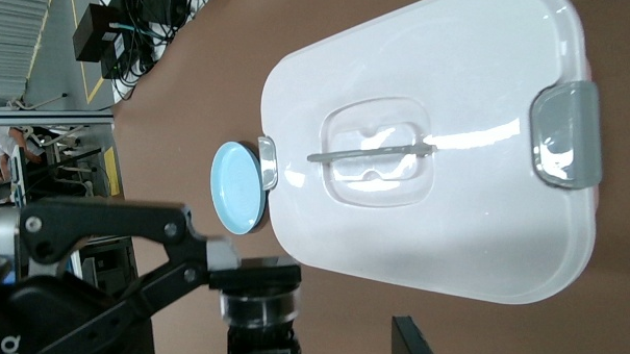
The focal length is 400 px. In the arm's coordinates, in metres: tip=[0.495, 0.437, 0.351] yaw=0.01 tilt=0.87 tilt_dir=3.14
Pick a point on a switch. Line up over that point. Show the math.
Switch: pixel (263, 343)
Where the gripper would land: (272, 323)
Gap right in the picture ≈ 0.004 m
Gap up in the picture ≈ -0.005 m
Picture right, in the arm's axes = (cos(yaw), sin(yaw)) = (cos(0.01), sin(0.01)) = (1.000, 0.010)
Picture up, in the arm's axes = (-sin(yaw), cos(yaw)) = (-0.010, 1.000)
Move = gap right * picture right + gap up * picture up = 0.004 * (1.000, 0.010) + (-0.005) * (-0.010, 1.000) = (0.004, -0.005) m
Goal = tip + move = (0.495, 0.437) + (0.004, -0.005) = (0.499, 0.432) m
Length of the move = sqrt(0.004^2 + (-0.005)^2) = 0.006 m
Lined up before moving (within 0.02 m)? 0.006 < 0.02, so yes
